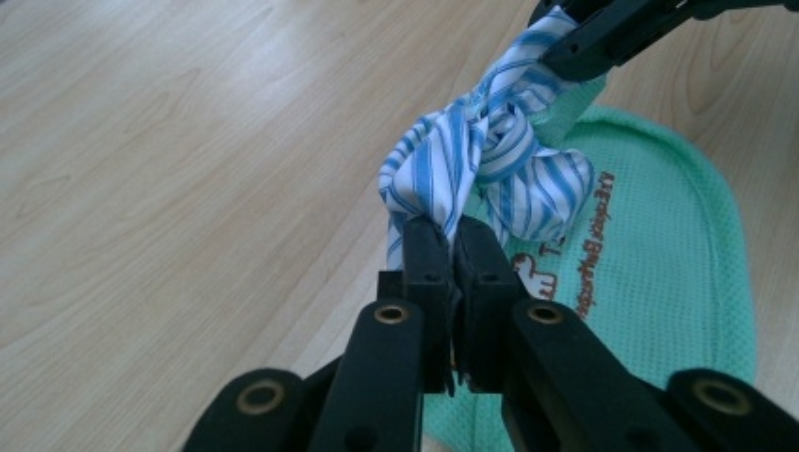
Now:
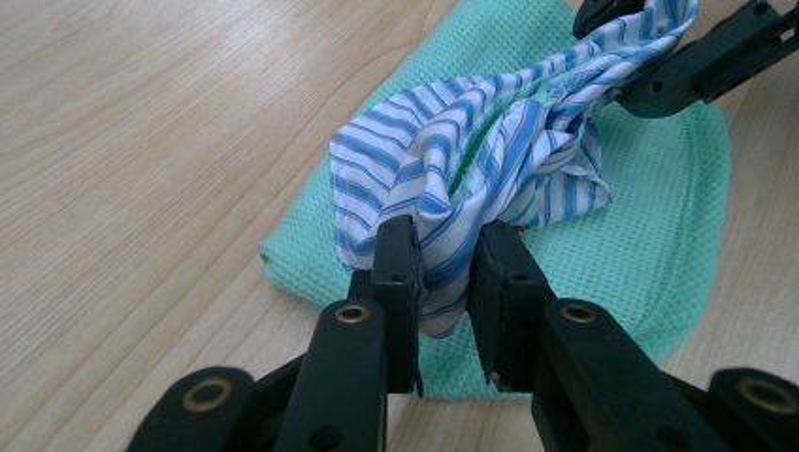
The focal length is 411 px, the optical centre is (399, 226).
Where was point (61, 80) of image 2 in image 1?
[135, 178]
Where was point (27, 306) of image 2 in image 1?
[126, 387]
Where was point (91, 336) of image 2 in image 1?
[181, 414]
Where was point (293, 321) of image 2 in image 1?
hidden
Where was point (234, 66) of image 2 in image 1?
[282, 159]
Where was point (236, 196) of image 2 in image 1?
[293, 282]
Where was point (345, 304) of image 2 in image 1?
on the gripper
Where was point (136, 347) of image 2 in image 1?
hidden
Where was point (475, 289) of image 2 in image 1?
on the gripper
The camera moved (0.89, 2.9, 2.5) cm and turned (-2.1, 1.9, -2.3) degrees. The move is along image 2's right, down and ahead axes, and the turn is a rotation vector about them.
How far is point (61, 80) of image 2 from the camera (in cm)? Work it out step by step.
Same point in image 1: (135, 178)
Lens distortion: small
Corrected for the turn = (135, 178) rotated by (2.1, -1.9, 2.3) degrees = (116, 150)
Parallax in y = 150 - 80 = 70 px
Pixels from centre = 150 - 226 = -76 px
Depth = (focal length * move down - pixels from centre * move ahead) / parallax = (411 * 2.9 - (-76) * 2.5) / 70 = (1191.9 - (-190)) / 70 = 1381.9 / 70 = 19.7 cm
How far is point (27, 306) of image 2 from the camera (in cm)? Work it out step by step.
Same point in image 1: (126, 387)
Lens distortion: small
Corrected for the turn = (126, 387) rotated by (2.1, -1.9, 2.3) degrees = (104, 362)
Parallax in x = 104 - 27 = 77 px
Pixels from centre = 104 - 399 = -295 px
Depth = (focal length * move right - pixels from centre * move ahead) / parallax = (411 * 0.89 - (-295) * 2.5) / 77 = (365.79 - (-737.5)) / 77 = 1103.29 / 77 = 14.3 cm
